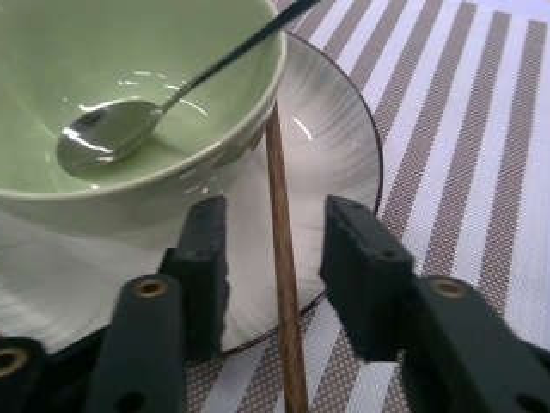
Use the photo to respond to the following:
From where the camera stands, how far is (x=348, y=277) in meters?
0.08

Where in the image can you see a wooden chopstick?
(275,155)

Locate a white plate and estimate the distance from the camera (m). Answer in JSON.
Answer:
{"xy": [327, 147], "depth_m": 0.177}

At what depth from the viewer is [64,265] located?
0.464ft

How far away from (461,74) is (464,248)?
0.390 feet

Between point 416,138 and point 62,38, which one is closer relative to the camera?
point 62,38

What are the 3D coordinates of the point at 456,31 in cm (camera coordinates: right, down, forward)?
(11.9, -11.5, 25.6)

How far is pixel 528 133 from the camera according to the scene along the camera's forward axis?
212mm

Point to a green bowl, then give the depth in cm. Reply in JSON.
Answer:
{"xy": [93, 104], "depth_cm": 17.1}

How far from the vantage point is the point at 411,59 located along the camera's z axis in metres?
0.24

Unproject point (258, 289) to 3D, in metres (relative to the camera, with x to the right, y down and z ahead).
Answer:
(-0.007, 0.032, 0.143)

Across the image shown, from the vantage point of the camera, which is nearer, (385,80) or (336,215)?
(336,215)

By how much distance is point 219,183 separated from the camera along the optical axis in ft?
0.33

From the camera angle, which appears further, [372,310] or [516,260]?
[516,260]

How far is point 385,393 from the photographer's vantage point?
13.7cm

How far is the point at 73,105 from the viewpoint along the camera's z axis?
0.17 meters

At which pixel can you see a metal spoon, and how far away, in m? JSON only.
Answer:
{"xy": [112, 129], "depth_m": 0.157}

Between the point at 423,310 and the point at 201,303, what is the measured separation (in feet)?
0.13

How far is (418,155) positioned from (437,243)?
50mm

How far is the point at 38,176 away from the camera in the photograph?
0.483 ft

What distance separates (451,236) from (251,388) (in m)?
0.11
